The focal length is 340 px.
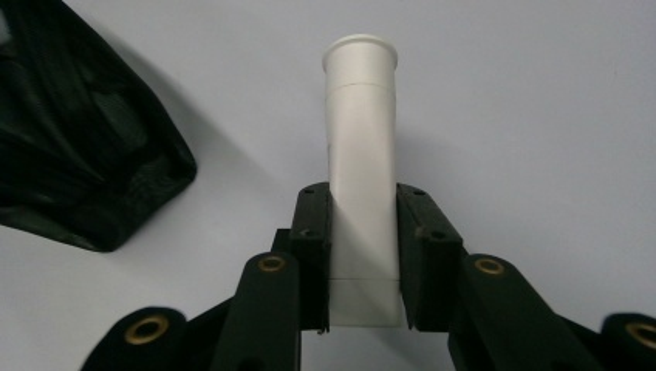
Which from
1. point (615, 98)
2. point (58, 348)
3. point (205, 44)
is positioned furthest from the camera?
point (205, 44)

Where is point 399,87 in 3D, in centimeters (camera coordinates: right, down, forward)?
(3.7, -5.1, 17.3)

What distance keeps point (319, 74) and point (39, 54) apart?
0.386ft

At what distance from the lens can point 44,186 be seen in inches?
4.30

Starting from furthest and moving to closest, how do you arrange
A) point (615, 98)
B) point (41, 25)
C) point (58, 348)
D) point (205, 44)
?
point (205, 44) → point (615, 98) → point (58, 348) → point (41, 25)

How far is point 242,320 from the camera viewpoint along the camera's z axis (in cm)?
5.4

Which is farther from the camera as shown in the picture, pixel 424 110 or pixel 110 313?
pixel 424 110

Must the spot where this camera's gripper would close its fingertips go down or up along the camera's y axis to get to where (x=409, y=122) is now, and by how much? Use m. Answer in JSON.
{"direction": "up", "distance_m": 0.037}

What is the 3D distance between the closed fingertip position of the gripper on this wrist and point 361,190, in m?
0.021

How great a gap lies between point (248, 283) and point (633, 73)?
0.672 ft

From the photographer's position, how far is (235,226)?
14.6 centimetres

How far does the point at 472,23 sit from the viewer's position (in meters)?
0.190

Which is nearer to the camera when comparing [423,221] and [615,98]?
[423,221]

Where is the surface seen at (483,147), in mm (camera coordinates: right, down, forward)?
(71, -17, 152)

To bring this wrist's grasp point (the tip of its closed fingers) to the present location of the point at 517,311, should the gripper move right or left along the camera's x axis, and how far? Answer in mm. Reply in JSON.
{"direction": "right", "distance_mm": 23}

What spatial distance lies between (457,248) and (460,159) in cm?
9.0

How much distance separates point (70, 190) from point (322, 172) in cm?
9.5

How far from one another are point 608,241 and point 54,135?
19.9 centimetres

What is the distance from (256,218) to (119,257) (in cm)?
6.1

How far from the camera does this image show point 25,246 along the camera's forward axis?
0.152 m

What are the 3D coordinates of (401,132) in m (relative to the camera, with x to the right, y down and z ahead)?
(0.035, -0.025, 0.161)

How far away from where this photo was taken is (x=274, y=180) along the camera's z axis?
0.155m

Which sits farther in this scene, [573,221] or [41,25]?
[573,221]

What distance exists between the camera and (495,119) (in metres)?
0.158

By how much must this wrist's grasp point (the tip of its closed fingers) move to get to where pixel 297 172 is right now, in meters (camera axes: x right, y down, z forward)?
(-0.022, -0.012, 0.043)

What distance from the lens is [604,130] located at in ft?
0.492

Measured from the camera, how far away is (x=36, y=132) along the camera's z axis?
0.336ft
